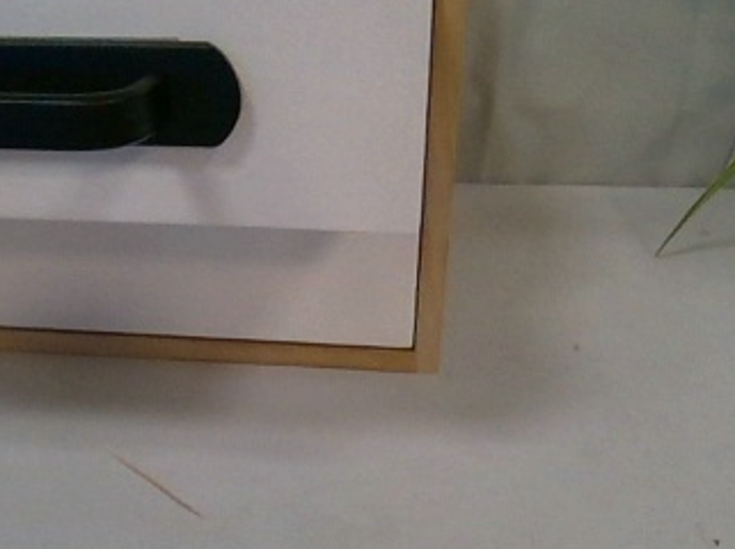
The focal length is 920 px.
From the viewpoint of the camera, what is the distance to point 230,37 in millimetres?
259

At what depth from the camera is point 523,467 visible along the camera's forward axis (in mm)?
369

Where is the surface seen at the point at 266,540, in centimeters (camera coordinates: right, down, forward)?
(-3.7, 9.7, 32.3)

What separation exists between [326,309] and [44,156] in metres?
0.18

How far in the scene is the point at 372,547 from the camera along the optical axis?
1.053 ft

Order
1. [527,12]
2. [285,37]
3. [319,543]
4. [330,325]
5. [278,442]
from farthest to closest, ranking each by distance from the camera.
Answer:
[527,12] → [330,325] → [278,442] → [319,543] → [285,37]

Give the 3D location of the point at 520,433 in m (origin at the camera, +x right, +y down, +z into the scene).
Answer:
(0.066, 0.069, 0.391)

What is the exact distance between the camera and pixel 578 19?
0.63m

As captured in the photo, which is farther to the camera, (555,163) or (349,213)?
(555,163)

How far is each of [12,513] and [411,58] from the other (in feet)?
0.73

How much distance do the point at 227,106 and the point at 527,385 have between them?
22.3 cm

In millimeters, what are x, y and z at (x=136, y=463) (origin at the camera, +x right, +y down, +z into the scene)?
(-95, 77, 364)

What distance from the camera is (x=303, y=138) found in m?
0.27

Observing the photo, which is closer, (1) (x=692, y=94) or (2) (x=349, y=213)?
(2) (x=349, y=213)

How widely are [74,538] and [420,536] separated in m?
0.13

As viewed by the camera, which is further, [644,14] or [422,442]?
[644,14]

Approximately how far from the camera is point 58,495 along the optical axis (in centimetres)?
34.4

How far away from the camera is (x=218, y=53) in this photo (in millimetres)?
257

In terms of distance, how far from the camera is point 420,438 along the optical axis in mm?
385

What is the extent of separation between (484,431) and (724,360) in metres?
0.14

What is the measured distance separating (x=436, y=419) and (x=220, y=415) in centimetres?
9.5

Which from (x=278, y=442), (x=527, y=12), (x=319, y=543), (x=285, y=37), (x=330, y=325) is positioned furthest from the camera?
(x=527, y=12)

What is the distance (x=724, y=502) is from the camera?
1.153ft
